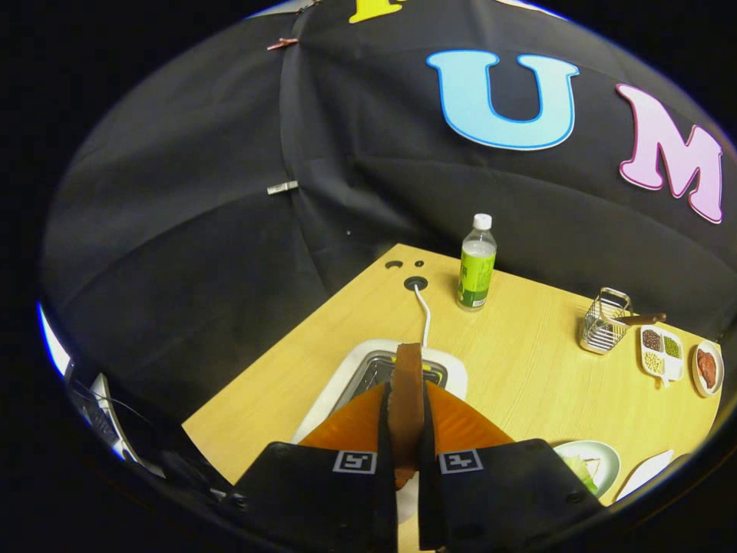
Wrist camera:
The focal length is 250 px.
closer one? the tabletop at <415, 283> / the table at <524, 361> the table
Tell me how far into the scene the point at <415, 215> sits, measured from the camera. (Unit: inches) roughly 27.2 in
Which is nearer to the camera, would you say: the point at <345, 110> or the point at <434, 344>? the point at <434, 344>
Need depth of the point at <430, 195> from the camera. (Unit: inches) roughly 24.2 in
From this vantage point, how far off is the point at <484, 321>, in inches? roughly 17.8 in
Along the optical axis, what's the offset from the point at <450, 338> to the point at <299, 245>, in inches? roughly 15.4 in
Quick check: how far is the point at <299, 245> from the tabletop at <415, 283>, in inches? roughly 17.2 in
